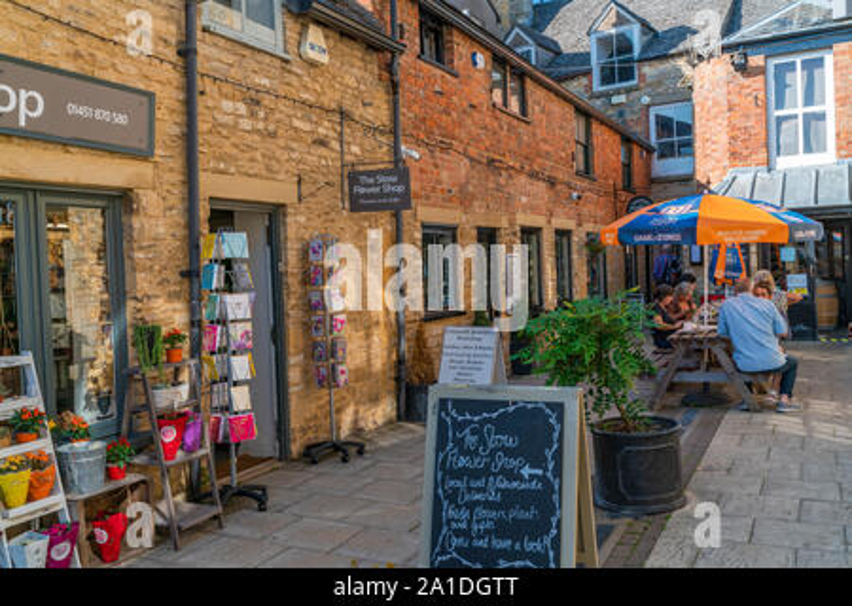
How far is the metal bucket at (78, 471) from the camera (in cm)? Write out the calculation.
Endpoints: (81, 442), (81, 494)
True size ≈ 31.3 cm
Size in the image = 494 − 442 = 52 px
Focal length ≈ 730 px
Depth = focal length × true size / size in the image = 730 × 31.3 / 52 = 439.4 cm
